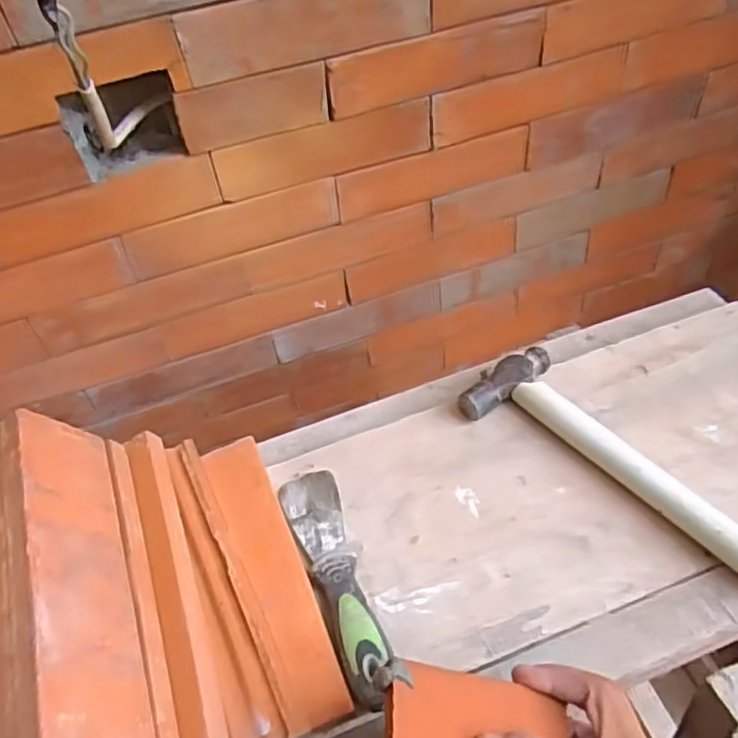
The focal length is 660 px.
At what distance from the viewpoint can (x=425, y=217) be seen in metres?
0.79

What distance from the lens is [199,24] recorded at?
1.804 feet

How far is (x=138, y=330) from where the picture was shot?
0.76 meters

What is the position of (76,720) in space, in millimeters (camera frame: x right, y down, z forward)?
(-138, 165, 309)

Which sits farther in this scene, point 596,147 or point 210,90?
point 596,147

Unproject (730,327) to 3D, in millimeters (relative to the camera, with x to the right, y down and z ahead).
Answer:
(326, -37, 593)

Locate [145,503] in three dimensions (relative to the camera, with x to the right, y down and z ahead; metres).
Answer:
(-0.155, 0.093, 0.455)

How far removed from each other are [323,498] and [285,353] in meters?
0.38

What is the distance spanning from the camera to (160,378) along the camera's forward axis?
0.81 m

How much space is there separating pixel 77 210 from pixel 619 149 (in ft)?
2.06

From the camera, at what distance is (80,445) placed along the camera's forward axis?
0.43m

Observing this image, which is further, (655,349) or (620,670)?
(655,349)

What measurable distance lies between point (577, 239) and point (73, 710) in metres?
0.80

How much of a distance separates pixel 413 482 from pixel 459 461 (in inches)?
1.65

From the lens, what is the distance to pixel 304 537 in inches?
19.50

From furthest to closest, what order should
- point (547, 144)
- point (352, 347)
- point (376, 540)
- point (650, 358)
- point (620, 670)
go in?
point (352, 347), point (547, 144), point (650, 358), point (376, 540), point (620, 670)

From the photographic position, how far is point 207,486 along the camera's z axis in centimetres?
49.9

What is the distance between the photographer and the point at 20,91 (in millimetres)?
542

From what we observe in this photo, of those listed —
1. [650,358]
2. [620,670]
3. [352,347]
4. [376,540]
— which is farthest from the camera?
[352,347]

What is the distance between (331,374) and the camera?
0.94m

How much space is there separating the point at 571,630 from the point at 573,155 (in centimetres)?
56.2

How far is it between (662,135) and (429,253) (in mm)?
325
